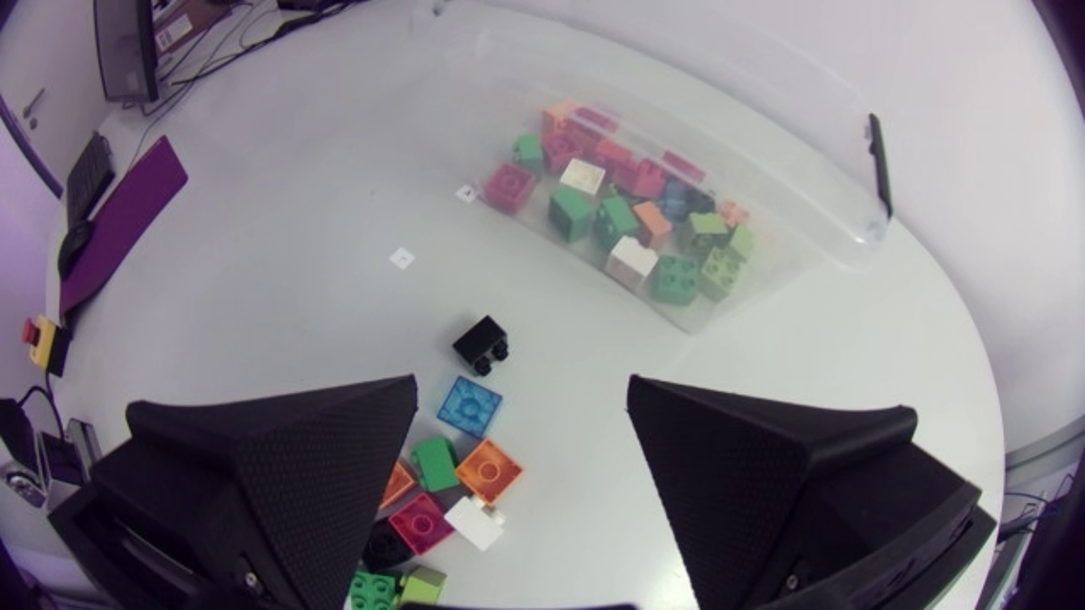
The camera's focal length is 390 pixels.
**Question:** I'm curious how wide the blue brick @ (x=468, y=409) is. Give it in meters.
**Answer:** About 0.030 m.

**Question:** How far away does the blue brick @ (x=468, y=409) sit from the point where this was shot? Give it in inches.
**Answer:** 9.2 in from the camera.

